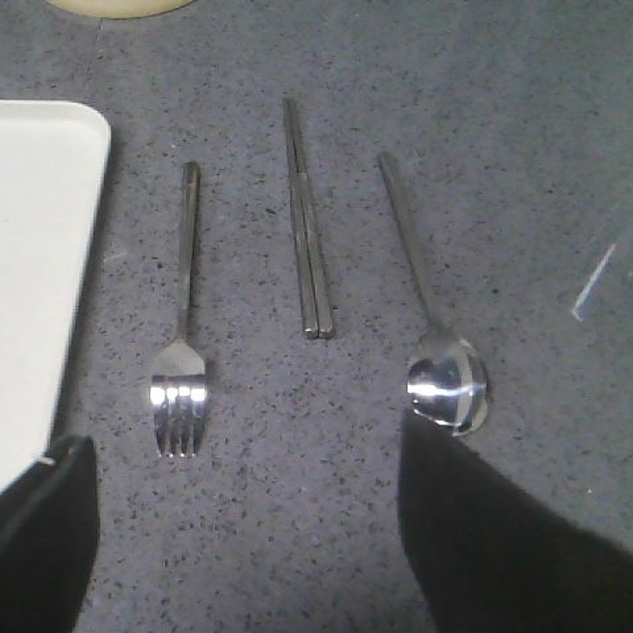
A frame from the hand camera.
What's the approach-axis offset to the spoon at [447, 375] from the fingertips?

17.2 cm.

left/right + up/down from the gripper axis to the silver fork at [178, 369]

3.3 cm to the left, then 6.5 cm down.

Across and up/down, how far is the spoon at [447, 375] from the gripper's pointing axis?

9.1 cm to the right, then 6.6 cm down.

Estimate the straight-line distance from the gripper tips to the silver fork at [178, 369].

18.8 cm.

